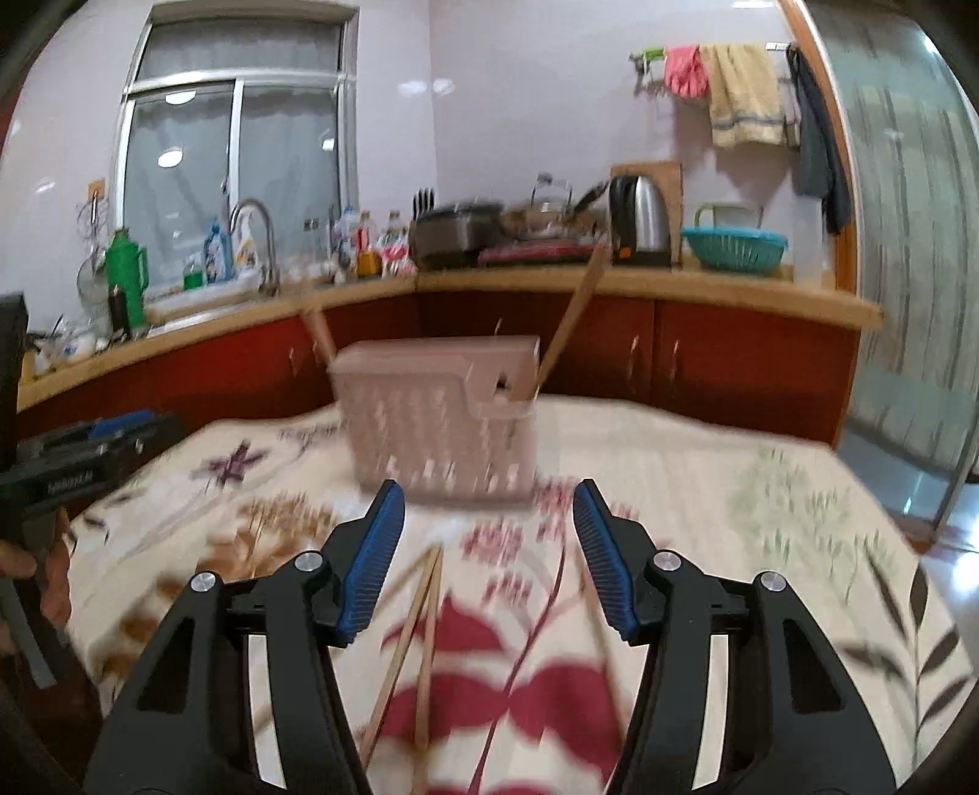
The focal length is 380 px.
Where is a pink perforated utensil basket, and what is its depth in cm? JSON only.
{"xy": [433, 421], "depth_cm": 31.0}
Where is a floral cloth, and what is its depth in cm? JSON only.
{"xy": [528, 707], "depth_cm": 15.8}
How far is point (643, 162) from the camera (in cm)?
97.7
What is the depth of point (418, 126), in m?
1.51
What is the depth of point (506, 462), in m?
0.32
